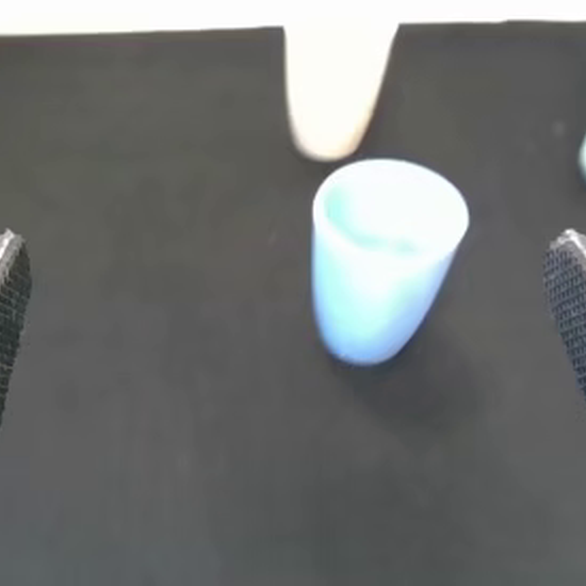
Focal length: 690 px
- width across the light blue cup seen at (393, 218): 71 millimetres
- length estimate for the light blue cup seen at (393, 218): 114 millimetres
